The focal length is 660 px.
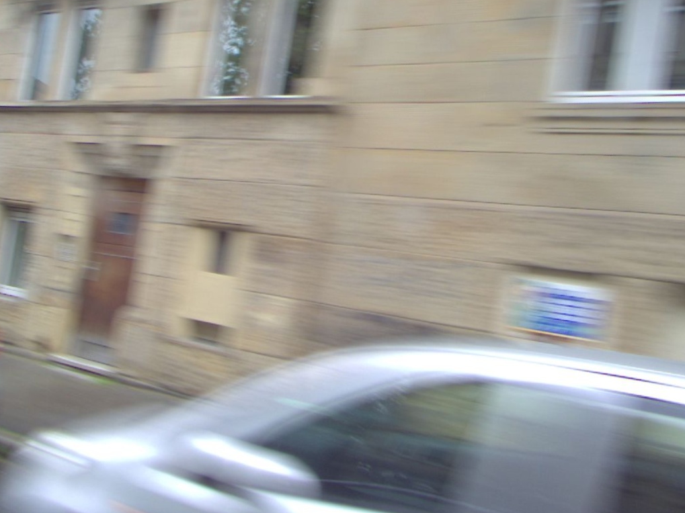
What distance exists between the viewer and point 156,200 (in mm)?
8036

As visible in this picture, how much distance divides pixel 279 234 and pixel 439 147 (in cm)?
185

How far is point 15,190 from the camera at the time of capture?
29.8 feet

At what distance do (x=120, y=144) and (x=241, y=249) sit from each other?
7.64ft

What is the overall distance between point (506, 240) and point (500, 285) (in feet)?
1.29

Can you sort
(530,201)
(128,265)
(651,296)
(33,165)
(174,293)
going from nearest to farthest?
(651,296)
(530,201)
(174,293)
(128,265)
(33,165)

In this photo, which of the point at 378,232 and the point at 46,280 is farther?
the point at 46,280

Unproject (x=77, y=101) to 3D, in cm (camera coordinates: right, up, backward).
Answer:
(-354, 199, -868)

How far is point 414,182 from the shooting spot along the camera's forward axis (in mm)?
6731

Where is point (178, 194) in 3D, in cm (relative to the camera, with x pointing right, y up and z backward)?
(-195, 71, -777)

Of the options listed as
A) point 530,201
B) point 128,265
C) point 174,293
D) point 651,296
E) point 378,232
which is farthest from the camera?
point 128,265

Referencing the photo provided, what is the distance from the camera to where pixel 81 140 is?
8.62 metres

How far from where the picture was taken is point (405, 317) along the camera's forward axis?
21.2ft

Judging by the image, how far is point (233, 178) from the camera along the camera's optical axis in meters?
7.44

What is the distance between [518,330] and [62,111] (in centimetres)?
659

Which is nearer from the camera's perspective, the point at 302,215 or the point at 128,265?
the point at 302,215

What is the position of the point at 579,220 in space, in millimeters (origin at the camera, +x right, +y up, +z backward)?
(2021, 288, -5929)

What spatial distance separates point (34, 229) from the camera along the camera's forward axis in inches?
346

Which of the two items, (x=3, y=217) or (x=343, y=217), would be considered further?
(x=3, y=217)

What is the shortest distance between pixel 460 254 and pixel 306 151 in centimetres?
197

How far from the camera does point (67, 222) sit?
867 cm

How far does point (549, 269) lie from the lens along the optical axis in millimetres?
6021

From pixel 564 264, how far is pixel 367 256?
185 centimetres
